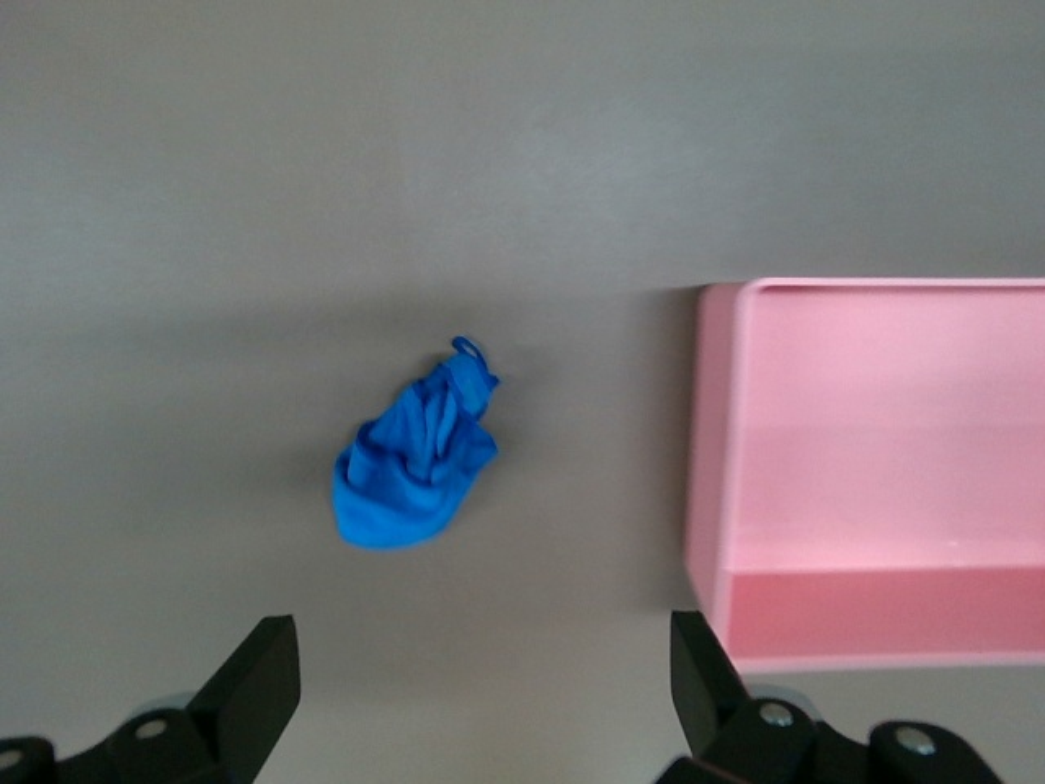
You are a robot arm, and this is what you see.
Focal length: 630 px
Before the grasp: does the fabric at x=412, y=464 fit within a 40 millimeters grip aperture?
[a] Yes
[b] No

b

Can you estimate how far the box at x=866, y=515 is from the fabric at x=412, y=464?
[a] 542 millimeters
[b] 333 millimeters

b

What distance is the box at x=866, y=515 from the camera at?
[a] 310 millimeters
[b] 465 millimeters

b

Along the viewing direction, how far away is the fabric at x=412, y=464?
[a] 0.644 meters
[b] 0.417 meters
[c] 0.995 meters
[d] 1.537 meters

b

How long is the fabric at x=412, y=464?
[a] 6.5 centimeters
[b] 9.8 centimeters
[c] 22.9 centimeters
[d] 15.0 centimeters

d

